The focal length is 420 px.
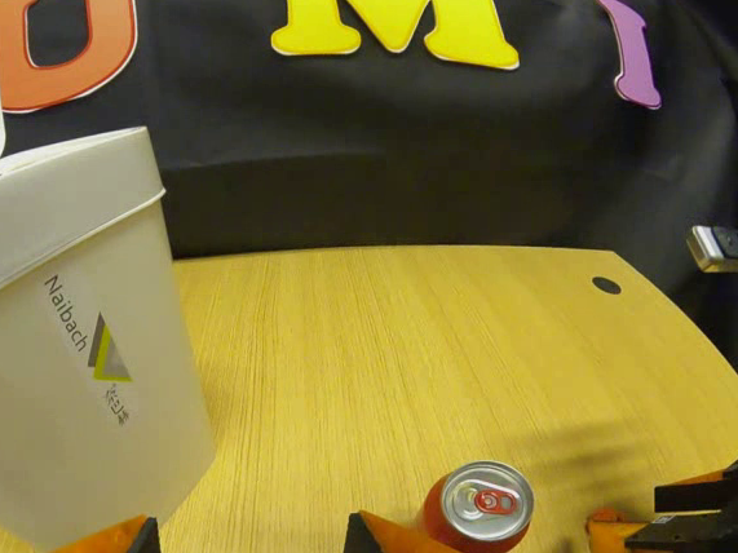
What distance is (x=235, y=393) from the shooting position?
0.367 metres

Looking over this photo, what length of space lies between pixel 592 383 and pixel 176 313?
0.434m

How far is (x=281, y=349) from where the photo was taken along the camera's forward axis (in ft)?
1.424

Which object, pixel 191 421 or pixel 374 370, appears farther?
pixel 374 370

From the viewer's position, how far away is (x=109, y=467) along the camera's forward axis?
172mm

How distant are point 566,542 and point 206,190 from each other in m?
0.620

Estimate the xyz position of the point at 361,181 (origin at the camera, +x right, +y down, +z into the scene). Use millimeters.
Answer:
(-6, -158, 597)

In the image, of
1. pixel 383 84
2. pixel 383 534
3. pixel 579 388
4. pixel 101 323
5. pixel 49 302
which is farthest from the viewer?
pixel 383 84

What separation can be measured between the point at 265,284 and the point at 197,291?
0.319 ft

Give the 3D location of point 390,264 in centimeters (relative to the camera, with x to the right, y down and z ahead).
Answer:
(3.4, -2.2, 62.5)

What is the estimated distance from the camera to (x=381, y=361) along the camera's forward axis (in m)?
0.426

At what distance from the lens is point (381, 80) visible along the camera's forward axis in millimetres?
525

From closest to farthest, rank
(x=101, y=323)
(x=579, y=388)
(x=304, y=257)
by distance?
(x=101, y=323), (x=579, y=388), (x=304, y=257)

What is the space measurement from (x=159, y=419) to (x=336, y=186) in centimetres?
45.9

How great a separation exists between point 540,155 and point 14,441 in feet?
2.433

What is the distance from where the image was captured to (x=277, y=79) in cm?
49.5

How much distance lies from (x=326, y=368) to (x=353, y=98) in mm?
407

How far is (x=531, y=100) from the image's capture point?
0.559 m

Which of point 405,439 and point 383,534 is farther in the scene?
point 405,439

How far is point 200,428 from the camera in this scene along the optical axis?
0.264 meters

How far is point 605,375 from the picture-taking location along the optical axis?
432 millimetres

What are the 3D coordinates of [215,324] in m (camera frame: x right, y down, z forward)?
(-0.184, 0.064, 0.470)

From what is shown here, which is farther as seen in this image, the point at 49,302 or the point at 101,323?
the point at 101,323
